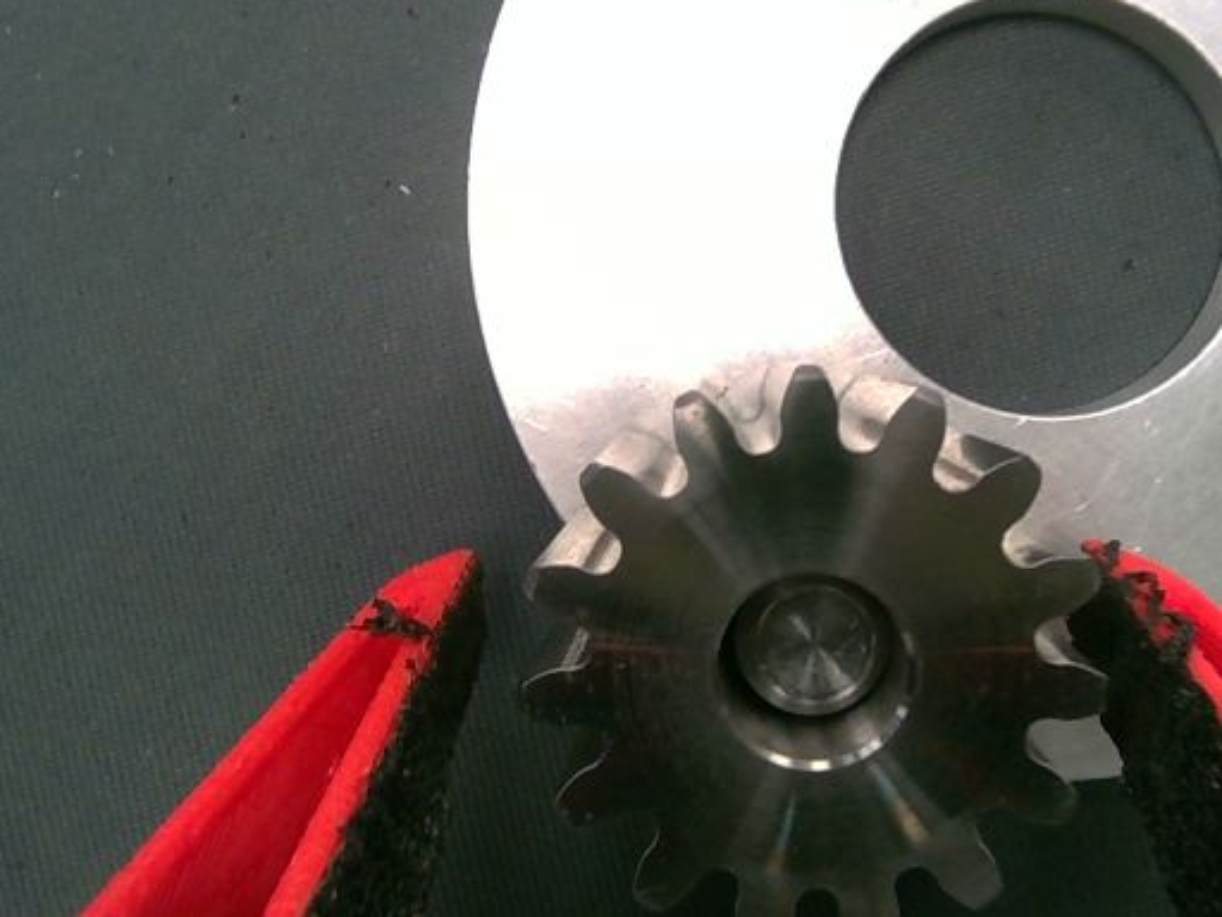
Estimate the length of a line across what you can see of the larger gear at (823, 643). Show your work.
Physical span ~ 4.4 cm
Opposite edges: (565, 649), (1062, 638)
Span in pixels = sqrt((1062 - 565)**2 + (649 - 638)**2) = 497 px
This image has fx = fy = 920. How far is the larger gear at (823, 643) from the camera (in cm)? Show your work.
Distance from the camera = focal length * physical span / span in pixels = 920 * 4.4 / 497 = 8.1 cm
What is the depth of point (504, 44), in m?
0.112
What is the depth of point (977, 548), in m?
0.078
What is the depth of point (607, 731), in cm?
7.9
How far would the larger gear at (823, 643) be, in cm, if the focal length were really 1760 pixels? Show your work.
Distance from the camera = focal length * physical span / span in pixels = 1760 * 4.4 / 497 = 15.6 cm
